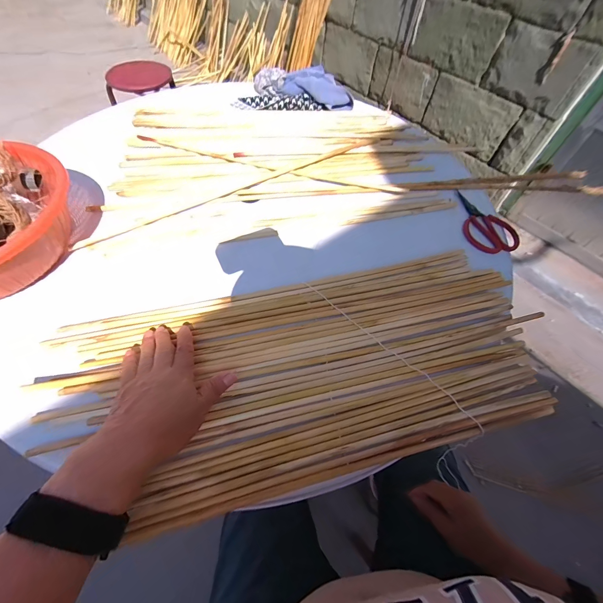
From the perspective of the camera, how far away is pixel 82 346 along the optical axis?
358mm

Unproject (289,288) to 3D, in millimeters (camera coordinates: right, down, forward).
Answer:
(-17, -18, 424)

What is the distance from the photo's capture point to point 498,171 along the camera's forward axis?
1161 millimetres

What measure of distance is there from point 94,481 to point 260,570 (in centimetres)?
30.5

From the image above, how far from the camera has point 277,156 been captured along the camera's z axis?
1.916ft

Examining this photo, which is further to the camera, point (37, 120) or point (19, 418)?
point (37, 120)

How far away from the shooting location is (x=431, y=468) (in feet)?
1.571

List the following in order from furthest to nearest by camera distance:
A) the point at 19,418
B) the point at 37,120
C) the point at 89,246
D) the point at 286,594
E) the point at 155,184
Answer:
1. the point at 37,120
2. the point at 155,184
3. the point at 89,246
4. the point at 286,594
5. the point at 19,418

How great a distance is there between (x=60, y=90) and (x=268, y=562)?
226.2cm

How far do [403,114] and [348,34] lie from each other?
16.82 inches

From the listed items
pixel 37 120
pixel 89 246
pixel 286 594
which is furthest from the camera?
pixel 37 120

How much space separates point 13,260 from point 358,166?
54.3 cm

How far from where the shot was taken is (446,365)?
367 mm

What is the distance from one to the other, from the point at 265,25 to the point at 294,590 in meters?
2.160

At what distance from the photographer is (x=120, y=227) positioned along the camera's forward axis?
1.545ft

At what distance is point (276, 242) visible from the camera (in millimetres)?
479

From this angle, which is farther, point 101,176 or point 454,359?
point 101,176

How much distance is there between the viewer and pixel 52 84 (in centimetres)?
161.3

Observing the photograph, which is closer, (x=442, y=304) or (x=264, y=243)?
(x=442, y=304)

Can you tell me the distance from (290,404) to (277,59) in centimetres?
187.8

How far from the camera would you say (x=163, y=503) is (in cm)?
27.7

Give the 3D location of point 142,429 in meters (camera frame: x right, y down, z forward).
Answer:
(-0.126, 0.101, 0.237)

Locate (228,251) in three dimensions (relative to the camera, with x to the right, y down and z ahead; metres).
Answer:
(-0.113, -0.077, 0.466)
